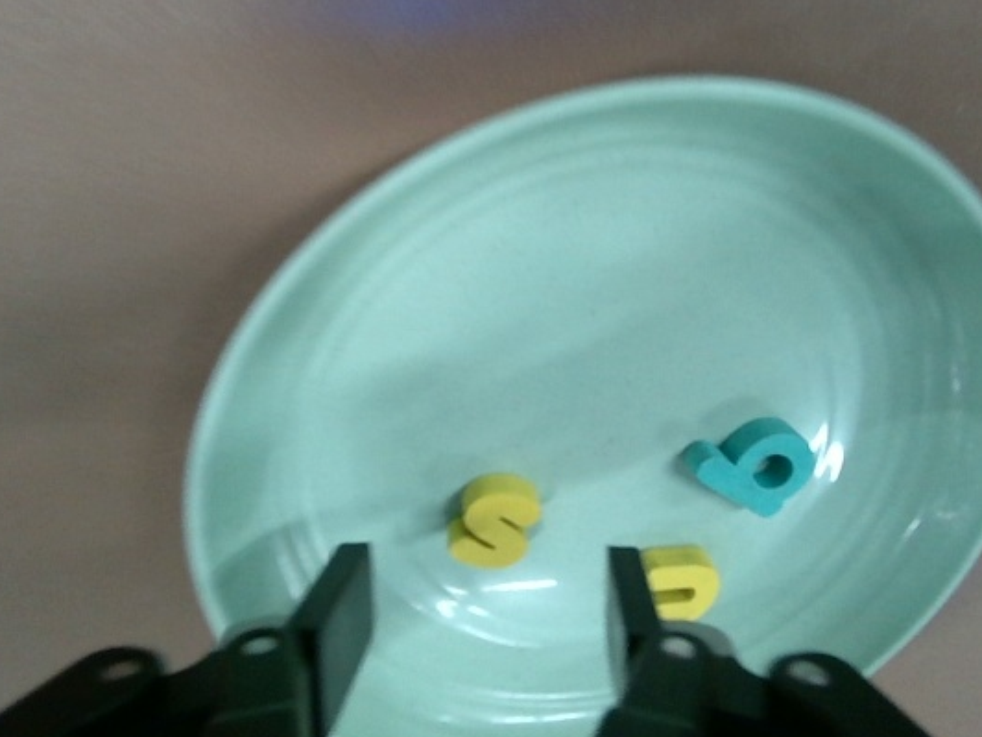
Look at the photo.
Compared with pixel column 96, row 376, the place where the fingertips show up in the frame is lower.
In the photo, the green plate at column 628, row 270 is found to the right of the gripper.
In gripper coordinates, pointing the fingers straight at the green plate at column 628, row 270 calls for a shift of 31 mm right and 71 mm up.
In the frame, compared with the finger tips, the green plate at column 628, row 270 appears higher.
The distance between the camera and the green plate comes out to 165 mm.
